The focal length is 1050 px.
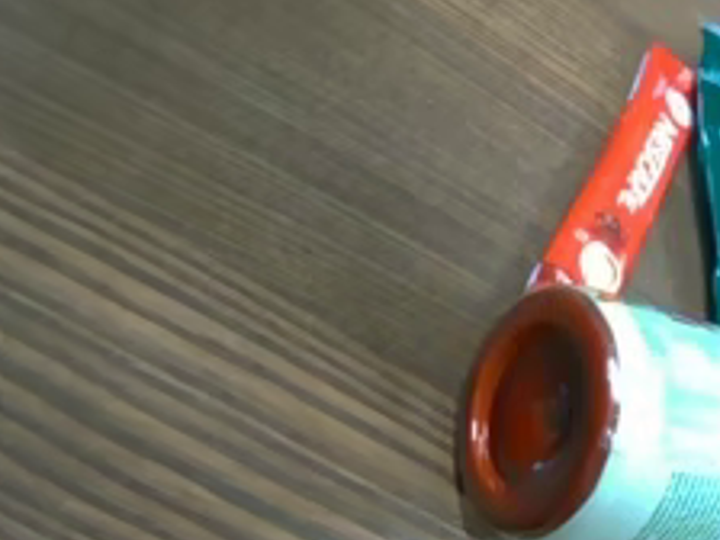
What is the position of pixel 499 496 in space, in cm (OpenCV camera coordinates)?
(3.6, 5.8, 26.2)

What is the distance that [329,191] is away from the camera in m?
0.295

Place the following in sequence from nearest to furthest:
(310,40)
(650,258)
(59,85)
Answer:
(59,85), (310,40), (650,258)

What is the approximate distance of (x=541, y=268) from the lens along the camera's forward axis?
1.037 feet

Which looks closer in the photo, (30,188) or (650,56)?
(30,188)

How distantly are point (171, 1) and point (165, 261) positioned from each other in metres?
0.076

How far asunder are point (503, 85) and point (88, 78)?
0.451 feet

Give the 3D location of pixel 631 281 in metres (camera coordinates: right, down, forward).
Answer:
(0.090, 0.004, 0.342)

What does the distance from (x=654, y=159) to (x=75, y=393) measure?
0.208 m

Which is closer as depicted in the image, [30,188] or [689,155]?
[30,188]

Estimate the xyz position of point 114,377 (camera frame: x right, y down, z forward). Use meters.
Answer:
(-0.057, 0.025, 0.246)

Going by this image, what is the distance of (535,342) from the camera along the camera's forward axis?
26.0 cm

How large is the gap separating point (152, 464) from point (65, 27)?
0.374 ft

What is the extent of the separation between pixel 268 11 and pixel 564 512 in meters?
0.165

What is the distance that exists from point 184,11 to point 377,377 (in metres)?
0.113

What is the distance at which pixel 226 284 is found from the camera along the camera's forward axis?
0.882 feet

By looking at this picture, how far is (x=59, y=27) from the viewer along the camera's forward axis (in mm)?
272

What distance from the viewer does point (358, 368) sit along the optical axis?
27.9 centimetres

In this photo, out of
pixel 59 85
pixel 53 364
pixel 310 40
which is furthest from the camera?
pixel 310 40

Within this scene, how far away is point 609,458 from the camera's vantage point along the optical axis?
0.230 m

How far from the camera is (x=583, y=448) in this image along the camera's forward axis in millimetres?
235

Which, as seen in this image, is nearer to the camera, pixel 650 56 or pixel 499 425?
pixel 499 425

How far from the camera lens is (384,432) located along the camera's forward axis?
276 mm
